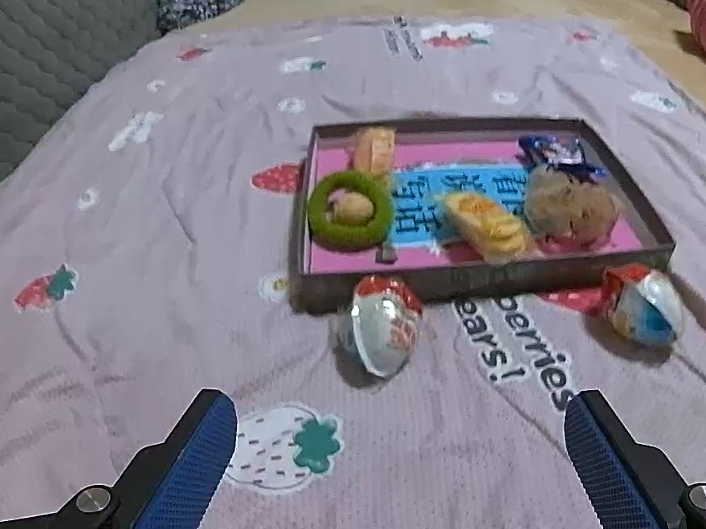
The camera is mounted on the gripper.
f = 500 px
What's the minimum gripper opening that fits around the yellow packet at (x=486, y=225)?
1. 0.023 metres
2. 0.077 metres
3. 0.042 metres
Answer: 3.
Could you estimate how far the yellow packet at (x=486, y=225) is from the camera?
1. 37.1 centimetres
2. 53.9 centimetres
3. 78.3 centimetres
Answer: 1.
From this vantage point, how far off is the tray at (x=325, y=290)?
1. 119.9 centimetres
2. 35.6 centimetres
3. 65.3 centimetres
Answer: 2.
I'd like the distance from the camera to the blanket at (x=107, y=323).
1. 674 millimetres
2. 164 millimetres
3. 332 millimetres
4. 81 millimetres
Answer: 3.
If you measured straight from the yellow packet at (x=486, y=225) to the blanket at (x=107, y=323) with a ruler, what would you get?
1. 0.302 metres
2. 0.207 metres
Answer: 1.
